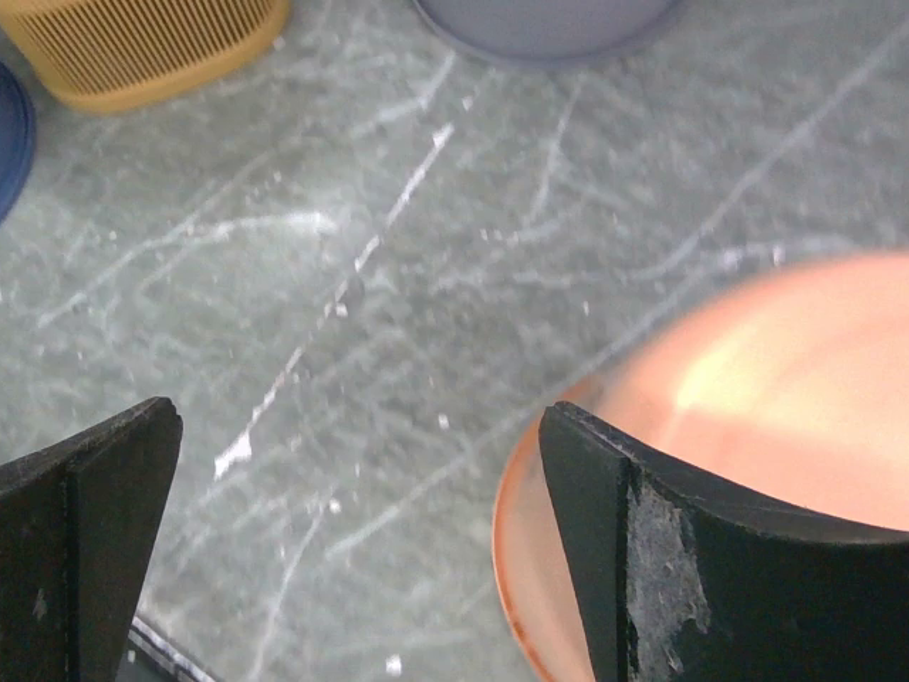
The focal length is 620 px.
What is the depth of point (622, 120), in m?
0.48
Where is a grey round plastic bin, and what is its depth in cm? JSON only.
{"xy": [548, 34], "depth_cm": 46.9}
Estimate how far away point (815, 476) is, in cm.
17.2
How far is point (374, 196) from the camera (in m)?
0.49
